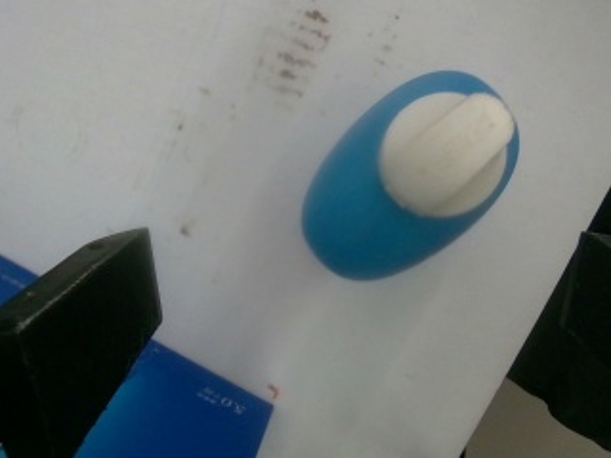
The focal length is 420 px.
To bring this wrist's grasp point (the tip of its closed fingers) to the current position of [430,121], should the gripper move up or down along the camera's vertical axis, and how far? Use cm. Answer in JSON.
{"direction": "up", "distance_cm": 3.5}

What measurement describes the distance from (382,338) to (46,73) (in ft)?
1.040

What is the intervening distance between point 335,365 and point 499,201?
167mm

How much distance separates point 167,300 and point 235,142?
0.421ft

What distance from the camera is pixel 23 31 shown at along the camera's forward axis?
0.313m

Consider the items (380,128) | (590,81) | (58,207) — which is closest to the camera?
(380,128)

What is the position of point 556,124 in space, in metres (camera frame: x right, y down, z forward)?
(0.176, -0.073, 0.283)

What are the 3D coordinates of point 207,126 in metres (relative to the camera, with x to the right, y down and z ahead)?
(-0.071, -0.074, 0.304)

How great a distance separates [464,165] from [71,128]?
307mm

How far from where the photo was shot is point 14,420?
62 millimetres

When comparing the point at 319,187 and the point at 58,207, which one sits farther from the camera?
the point at 58,207

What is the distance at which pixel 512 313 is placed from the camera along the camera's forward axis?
11.48 inches

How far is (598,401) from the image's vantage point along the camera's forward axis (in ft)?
1.249

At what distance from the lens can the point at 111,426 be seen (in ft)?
0.703

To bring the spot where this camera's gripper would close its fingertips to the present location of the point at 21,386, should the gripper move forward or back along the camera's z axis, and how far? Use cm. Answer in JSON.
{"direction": "back", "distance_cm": 5.3}

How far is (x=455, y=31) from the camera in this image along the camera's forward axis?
0.286 metres

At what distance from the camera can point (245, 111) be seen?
301 mm

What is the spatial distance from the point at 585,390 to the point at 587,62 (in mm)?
297

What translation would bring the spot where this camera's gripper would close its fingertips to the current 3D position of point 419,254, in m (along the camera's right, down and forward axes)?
(0.025, 0.001, 0.024)

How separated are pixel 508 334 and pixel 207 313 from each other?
0.221 m

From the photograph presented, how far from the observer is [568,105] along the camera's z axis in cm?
28.2

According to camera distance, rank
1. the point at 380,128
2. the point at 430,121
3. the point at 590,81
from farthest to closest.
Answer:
the point at 590,81
the point at 380,128
the point at 430,121

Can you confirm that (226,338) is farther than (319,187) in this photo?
Yes

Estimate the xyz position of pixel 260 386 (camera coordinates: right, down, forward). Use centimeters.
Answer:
(-3.3, 11.7, 31.0)

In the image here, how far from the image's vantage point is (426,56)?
288 mm

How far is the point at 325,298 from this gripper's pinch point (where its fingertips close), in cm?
19.4

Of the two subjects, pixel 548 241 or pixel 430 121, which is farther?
pixel 548 241
